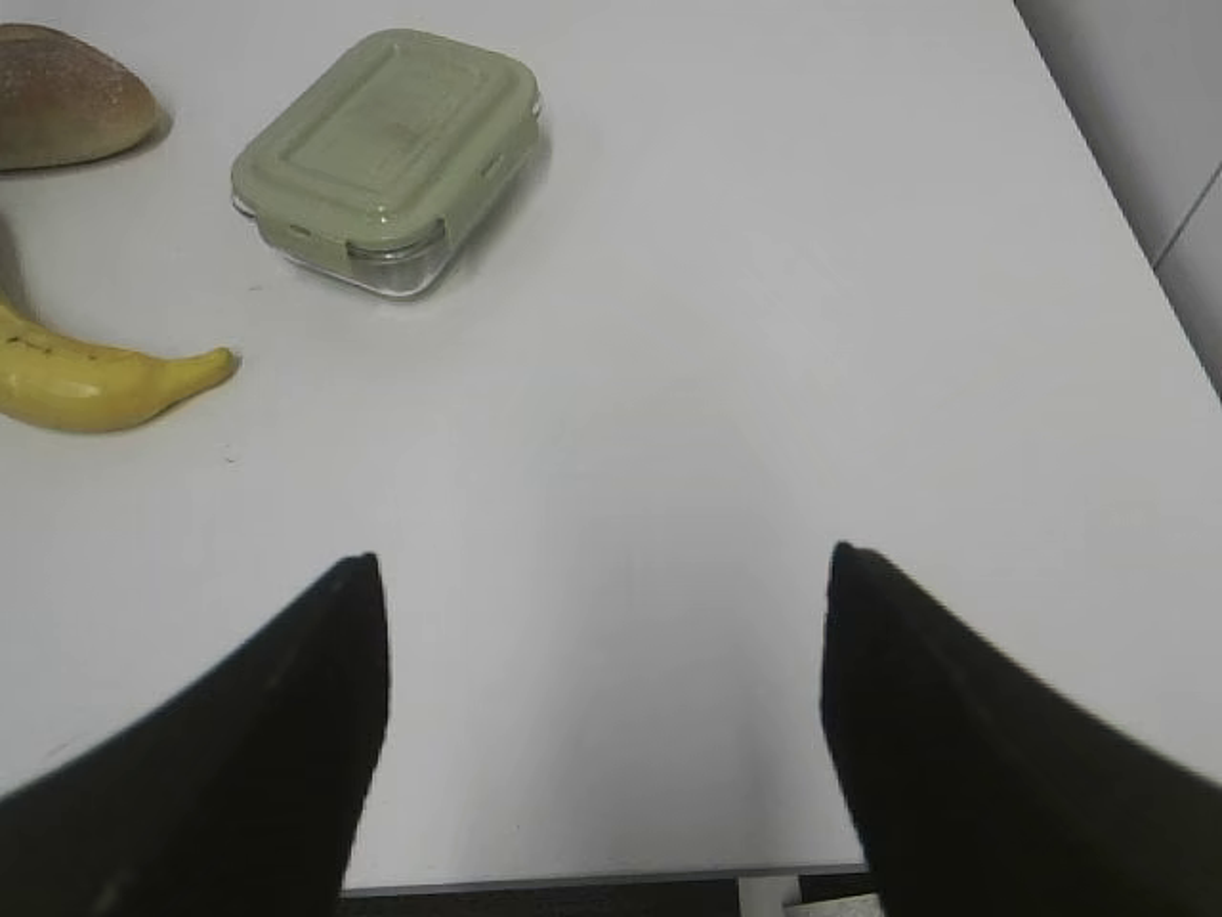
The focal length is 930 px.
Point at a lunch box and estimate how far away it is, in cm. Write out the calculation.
Position in the image: (386, 157)
Edges: (310, 87), (483, 222)
Size in pixels = sqrt((483 - 310)^2 + (222 - 87)^2) = 219 px
True size: about 10.6 cm
Depth = focal length * true size / size in pixels = 930 * 10.6 / 219 = 45.0 cm
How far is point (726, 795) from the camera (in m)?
0.324
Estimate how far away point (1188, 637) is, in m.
0.357
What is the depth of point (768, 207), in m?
0.489
